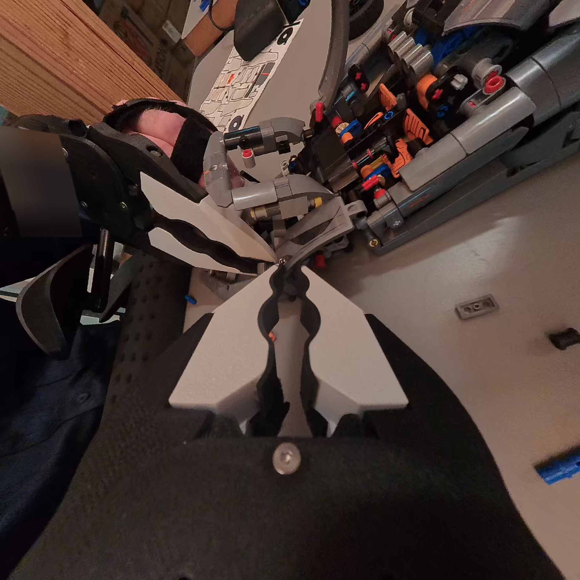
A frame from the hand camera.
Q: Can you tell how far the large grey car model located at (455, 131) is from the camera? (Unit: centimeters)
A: Around 10.5 cm.
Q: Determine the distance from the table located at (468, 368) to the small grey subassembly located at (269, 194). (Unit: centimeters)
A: I get 13.5 cm.
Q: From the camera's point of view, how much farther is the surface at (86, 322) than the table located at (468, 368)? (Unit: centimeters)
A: It's 45.4 cm deeper.
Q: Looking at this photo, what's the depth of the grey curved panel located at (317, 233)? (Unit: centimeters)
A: That's 13.9 cm.
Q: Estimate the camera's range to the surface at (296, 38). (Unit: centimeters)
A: I'd estimate 29.1 cm.
